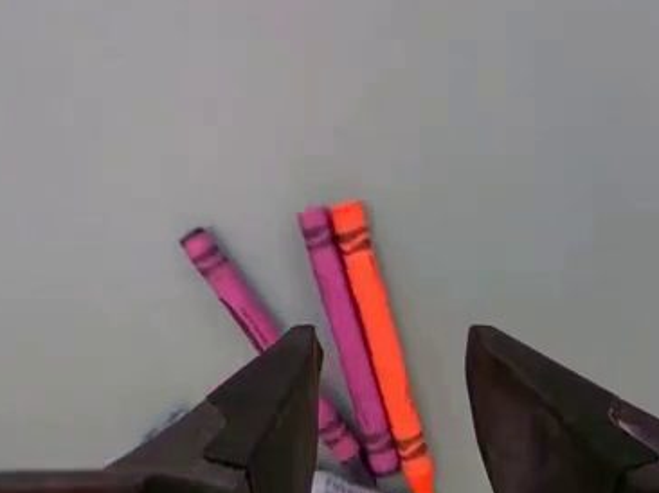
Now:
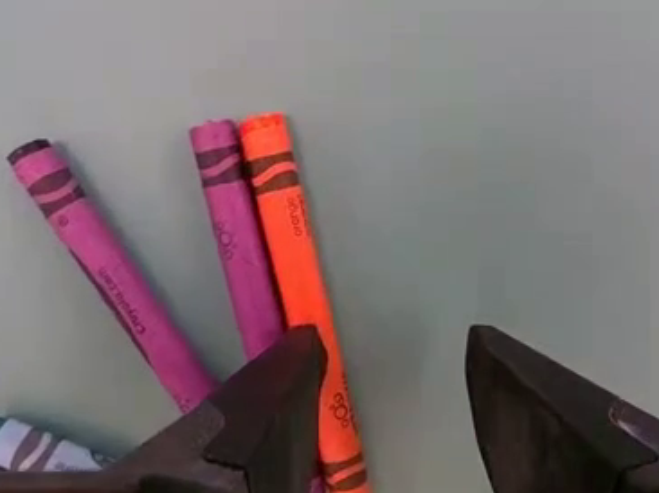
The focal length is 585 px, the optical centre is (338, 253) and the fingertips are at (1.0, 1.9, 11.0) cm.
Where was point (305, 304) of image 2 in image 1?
[377, 327]
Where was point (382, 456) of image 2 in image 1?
[439, 434]
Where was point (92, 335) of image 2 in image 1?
[232, 355]
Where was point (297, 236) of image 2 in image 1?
[373, 282]
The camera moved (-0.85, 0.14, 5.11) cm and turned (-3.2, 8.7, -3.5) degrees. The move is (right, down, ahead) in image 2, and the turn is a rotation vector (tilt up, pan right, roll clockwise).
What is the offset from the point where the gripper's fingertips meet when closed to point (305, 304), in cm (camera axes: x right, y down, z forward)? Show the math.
Same point in image 1: (377, 327)
Lens distortion: small
Without the rotation = (377, 327) rotated by (3.2, -8.7, 3.5) degrees = (284, 294)
Shift in x = 284 - 305 = -21 px
Pixels from centre = 284 - 338 = -54 px
Depth = (focal length * move right - pixels from centre * move ahead) / shift = (585 * (-0.85) - (-54) * 5.11) / (-21) = (-497.25 - (-275.94)) / (-21) = -221.31 / (-21) = 10.5 cm
Right of the camera = (x - centre x) * depth / focal length = (305 - 338) * 10.5 / 585 = -0.6 cm
Down from the camera = (y - centre y) * depth / focal length = (304 - 253) * 10.5 / 585 = 0.9 cm
Offset = (right, down, depth) - fingertips = (-0.6, 0.9, 10.5) - (1.0, 1.9, 11.0) = (-1.6, -1.0, -0.5) cm
Between the fingers? maybe
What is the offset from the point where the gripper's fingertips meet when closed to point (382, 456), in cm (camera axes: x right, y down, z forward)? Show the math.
Same point in image 1: (439, 434)
Lens distortion: small
Without the rotation = (439, 434) rotated by (3.2, -8.7, 3.5) degrees = (338, 400)
Shift in y = 400 - 456 = -56 px
Pixels from centre = 400 - 253 = 147 px
Depth = (focal length * move down - pixels from centre * move ahead) / shift = (585 * 0.14 - 147 * 5.11) / (-56) = (81.9 - 751.17) / (-56) = -669.27 / (-56) = 12.0 cm
Right of the camera = (x - centre x) * depth / focal length = (382 - 338) * 12.0 / 585 = 0.9 cm
Down from the camera = (y - centre y) * depth / focal length = (456 - 253) * 12.0 / 585 = 4.2 cm
Offset = (right, down, depth) - fingertips = (0.9, 4.2, 12.0) - (1.0, 1.9, 11.0) = (-0.1, 2.3, 1.0) cm
Between the fingers? no
